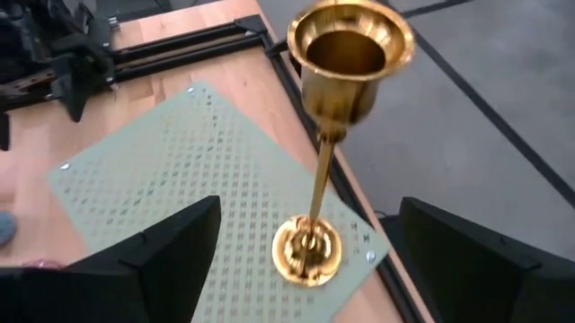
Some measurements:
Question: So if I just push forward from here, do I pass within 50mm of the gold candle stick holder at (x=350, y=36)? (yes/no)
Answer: no

